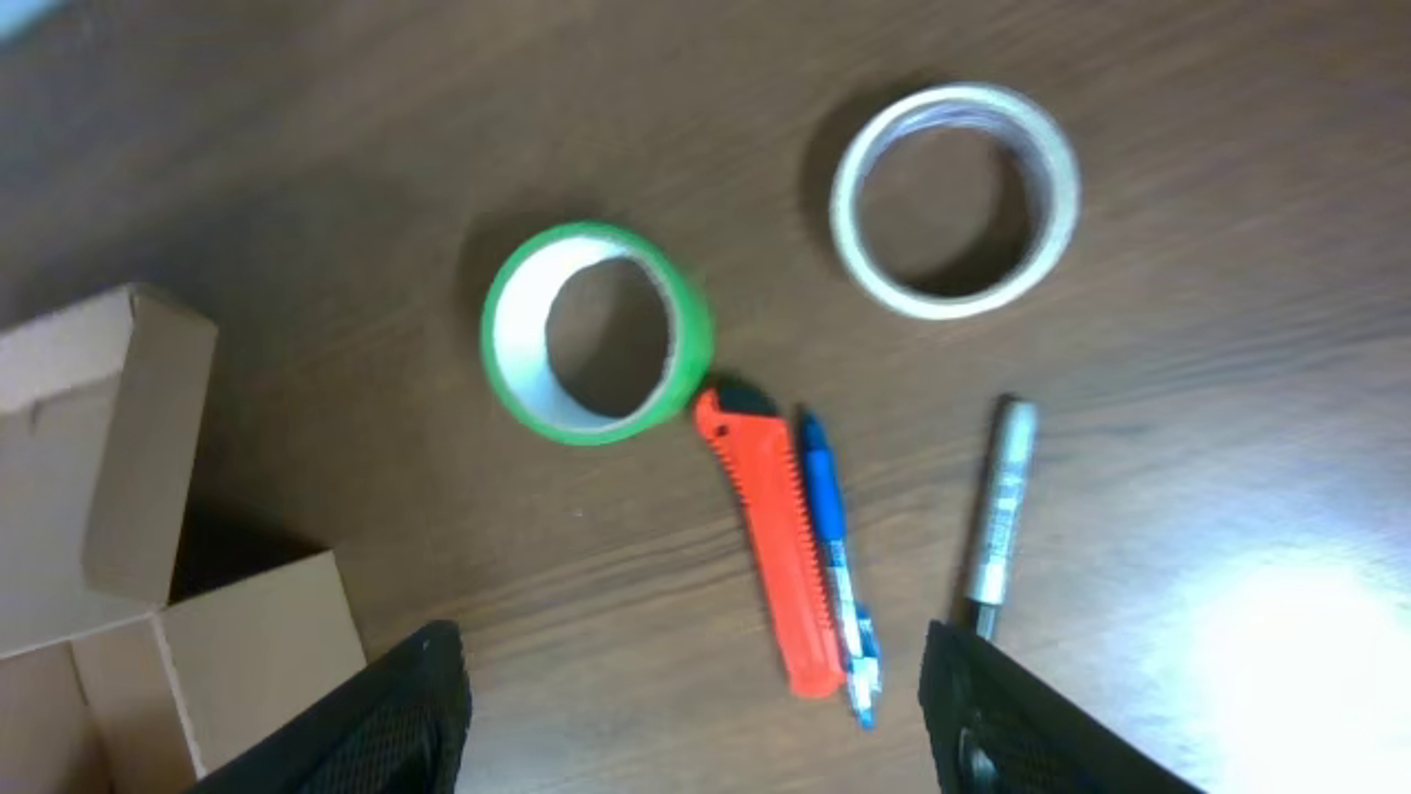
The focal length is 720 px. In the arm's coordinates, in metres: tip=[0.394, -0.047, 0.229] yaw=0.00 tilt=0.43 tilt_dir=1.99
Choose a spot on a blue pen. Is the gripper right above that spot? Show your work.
Blue pen: pixel (821, 477)
Where the gripper would land: (794, 456)
Gap right in the image ≈ 0.011 m
Gap up in the image ≈ -0.009 m
Image right, in the arm's axes = (cos(yaw), sin(yaw)) = (cos(0.00), sin(0.00)) = (1.000, 0.000)
Image up, in the arm's axes = (-sin(yaw), cos(yaw)) = (0.000, 1.000)
Move = gap right × image right + gap up × image up = 0.011 × (1.000, 0.000) + (-0.009) × (0.000, 1.000) = (0.011, -0.009) m
New position = tip + move = (0.394, -0.047) + (0.011, -0.009) = (0.405, -0.056) m
Distance to move = √(0.011² + (-0.009)²) = 0.014 m
Lined up (within 0.02 m)? 0.014 < 0.02, so yes
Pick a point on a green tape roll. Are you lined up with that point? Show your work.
Green tape roll: pixel (576, 245)
Where the gripper would land: (794, 456)
Gap right in the image ≈ -0.090 m
Gap up in the image ≈ 0.089 m
Image right, in the arm's axes = (cos(yaw), sin(yaw)) = (cos(0.00), sin(0.00)) = (1.000, 0.000)
Image up, in the arm's axes = (-sin(yaw), cos(yaw)) = (0.000, 1.000)
Move = gap right × image right + gap up × image up = -0.090 × (1.000, 0.000) + 0.089 × (0.000, 1.000) = (-0.090, 0.089) m
New position = tip + move = (0.394, -0.047) + (-0.090, 0.089) = (0.304, 0.042) m
Distance to move = √((-0.090)² + 0.089²) = 0.127 m
Lined up (within 0.02 m)? 0.127 ≥ 0.02, so no
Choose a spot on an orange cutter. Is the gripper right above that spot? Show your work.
Orange cutter: pixel (741, 426)
Where the gripper would land: (794, 456)
Gap right in the image ≈ -0.023 m
Gap up in the image ≈ 0.013 m
Image right, in the arm's axes = (cos(yaw), sin(yaw)) = (cos(0.00), sin(0.00)) = (1.000, 0.000)
Image up, in the arm's axes = (-sin(yaw), cos(yaw)) = (0.000, 1.000)
Move = gap right × image right + gap up × image up = -0.023 × (1.000, 0.000) + 0.013 × (0.000, 1.000) = (-0.023, 0.013) m
New position = tip + move = (0.394, -0.047) + (-0.023, 0.013) = (0.371, -0.034) m
Distance to move = √((-0.023)² + 0.013²) = 0.026 m
Lined up (within 0.02 m)? 0.026 ≥ 0.02, so no
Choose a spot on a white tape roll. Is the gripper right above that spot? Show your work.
White tape roll: pixel (977, 106)
Where the gripper would land: (794, 456)
Gap right in the image ≈ 0.072 m
Gap up in the image ≈ 0.145 m
Image right, in the arm's axes = (cos(yaw), sin(yaw)) = (cos(0.00), sin(0.00)) = (1.000, 0.000)
Image up, in the arm's axes = (-sin(yaw), cos(yaw)) = (0.000, 1.000)
Move = gap right × image right + gap up × image up = 0.072 × (1.000, 0.000) + 0.145 × (0.000, 1.000) = (0.072, 0.145) m
New position = tip + move = (0.394, -0.047) + (0.072, 0.145) = (0.466, 0.098) m
Distance to move = √(0.072² + 0.145²) = 0.162 m
Lined up (within 0.02 m)? 0.162 ≥ 0.02, so no
